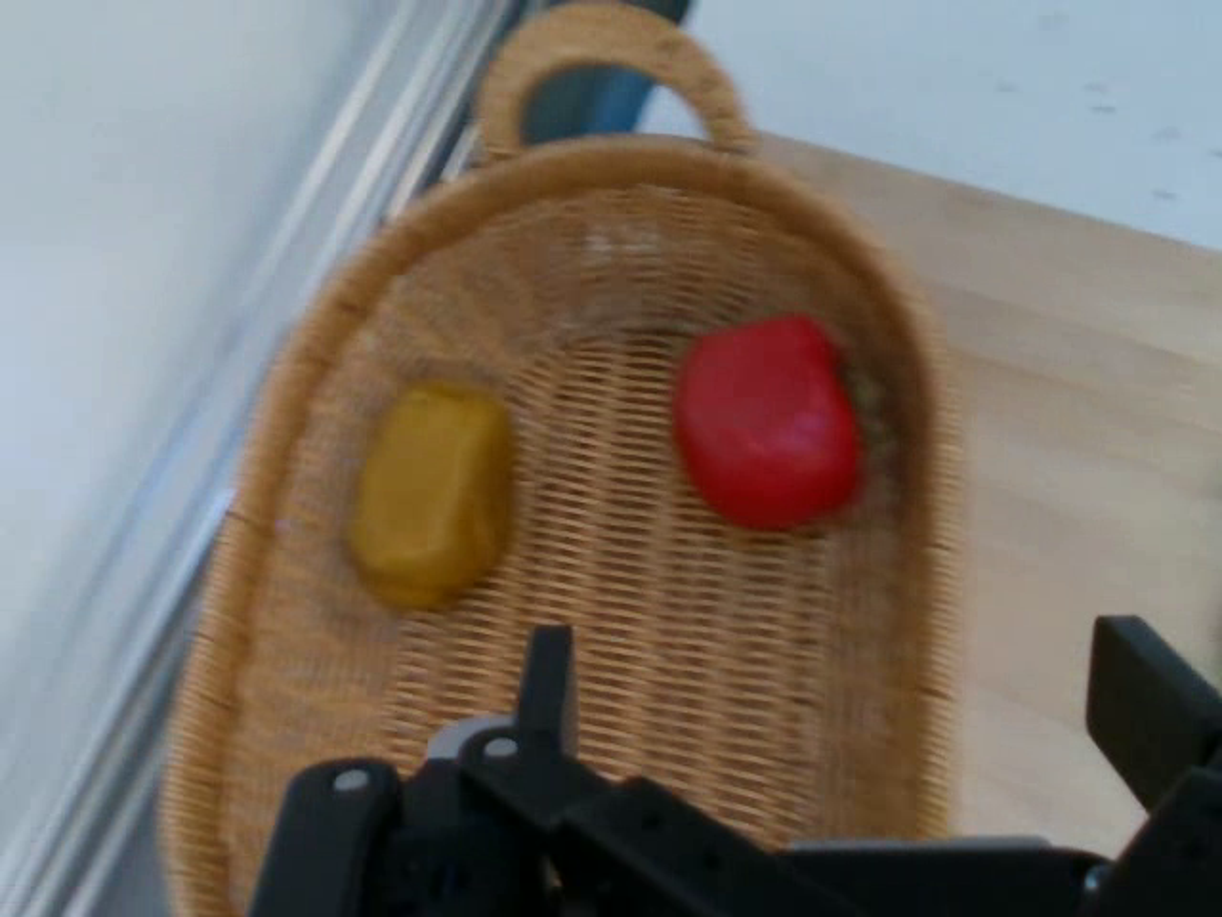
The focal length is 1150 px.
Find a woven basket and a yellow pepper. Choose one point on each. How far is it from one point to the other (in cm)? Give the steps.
Woven basket: at (766, 673), depth ≈ 42.5 cm
Yellow pepper: at (434, 497), depth ≈ 43.4 cm
Offset across the image ≈ 13.9 cm
Depth offset = 43.4 − 42.5 = 0.9 cm
Distance = √(offset across the image² + depth offset²) = √(13.9² + 0.9²) = 13.9 cm
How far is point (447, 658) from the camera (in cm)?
46.1
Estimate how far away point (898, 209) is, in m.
0.480
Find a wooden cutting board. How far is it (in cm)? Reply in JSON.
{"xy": [1083, 323], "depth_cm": 44.0}
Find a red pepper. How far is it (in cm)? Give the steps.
Position in the image: (766, 425)
Edge pixels: (734, 328), (795, 523)
Span in pixels = √((795 − 734)² + (523 − 328)²) = 204 px
Physical span ≈ 7.2 cm
Depth = focal length × physical span / span in pixels = 1150 × 7.2 / 204 = 40.6 cm
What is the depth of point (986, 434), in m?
0.435
